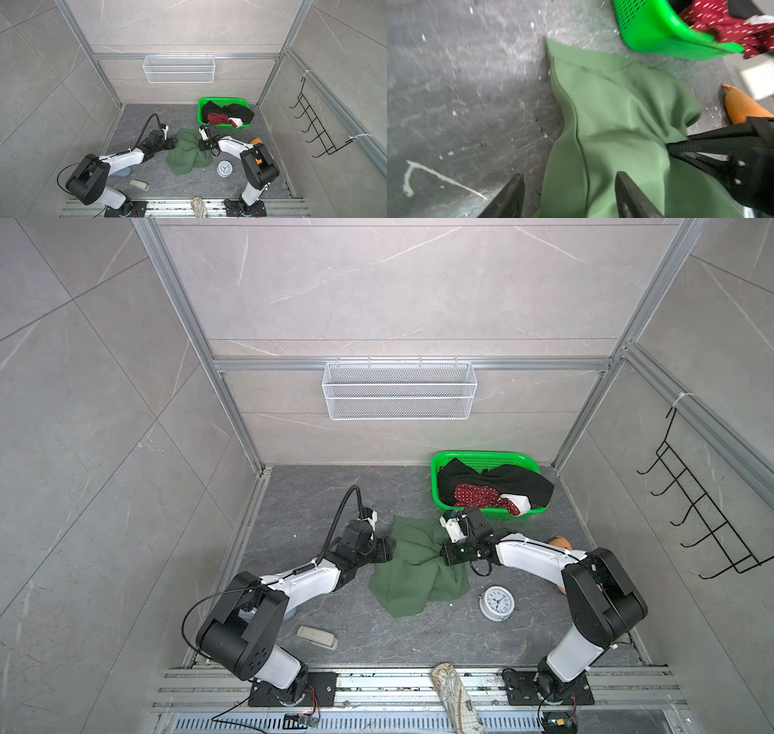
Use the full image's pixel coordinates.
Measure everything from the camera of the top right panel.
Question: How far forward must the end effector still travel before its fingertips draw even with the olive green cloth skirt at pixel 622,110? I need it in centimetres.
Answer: Roughly 10.9 centimetres.

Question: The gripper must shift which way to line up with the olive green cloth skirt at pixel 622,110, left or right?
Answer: Right!

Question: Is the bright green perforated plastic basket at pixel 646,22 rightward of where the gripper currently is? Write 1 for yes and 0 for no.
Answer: 1

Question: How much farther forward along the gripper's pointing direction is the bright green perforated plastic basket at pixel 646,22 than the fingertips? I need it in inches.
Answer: Roughly 7.6 inches.

